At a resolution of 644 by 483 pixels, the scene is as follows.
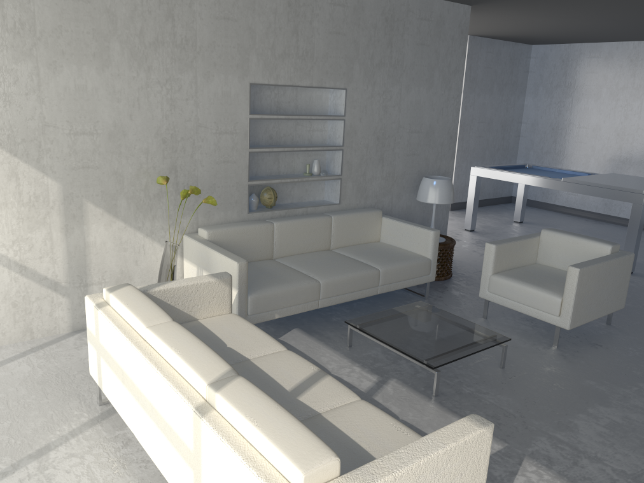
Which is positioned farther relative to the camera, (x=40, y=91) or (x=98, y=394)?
(x=40, y=91)

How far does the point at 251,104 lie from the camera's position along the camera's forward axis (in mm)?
4458

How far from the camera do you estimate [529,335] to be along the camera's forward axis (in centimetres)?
410

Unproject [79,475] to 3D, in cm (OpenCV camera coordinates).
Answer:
(-103, 100, 241)

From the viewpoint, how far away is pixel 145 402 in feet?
7.44

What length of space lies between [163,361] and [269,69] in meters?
2.70

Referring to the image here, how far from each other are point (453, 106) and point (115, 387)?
13.9 ft

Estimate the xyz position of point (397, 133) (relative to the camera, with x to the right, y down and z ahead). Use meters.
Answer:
(0.69, -0.99, 5.20)

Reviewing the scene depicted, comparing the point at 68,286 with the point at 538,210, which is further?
the point at 538,210

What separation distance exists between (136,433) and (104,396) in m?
0.72

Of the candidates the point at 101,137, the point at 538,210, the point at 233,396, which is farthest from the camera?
the point at 538,210

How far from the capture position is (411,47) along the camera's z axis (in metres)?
5.06

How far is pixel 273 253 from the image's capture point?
4.38m

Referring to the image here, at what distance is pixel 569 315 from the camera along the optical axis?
379cm

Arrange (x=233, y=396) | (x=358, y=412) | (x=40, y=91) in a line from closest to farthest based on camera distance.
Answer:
(x=233, y=396) < (x=358, y=412) < (x=40, y=91)

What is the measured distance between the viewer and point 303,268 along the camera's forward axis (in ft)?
13.6

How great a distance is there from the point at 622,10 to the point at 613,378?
3602 millimetres

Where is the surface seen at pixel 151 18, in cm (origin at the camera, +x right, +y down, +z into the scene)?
(-110, -144, 364)

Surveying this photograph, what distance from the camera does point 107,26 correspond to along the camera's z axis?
3.49 m

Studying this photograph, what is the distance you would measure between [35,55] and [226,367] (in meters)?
2.38

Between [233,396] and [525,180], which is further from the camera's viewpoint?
[525,180]

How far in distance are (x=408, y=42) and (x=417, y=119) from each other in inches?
27.6

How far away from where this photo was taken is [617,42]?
7.79 m
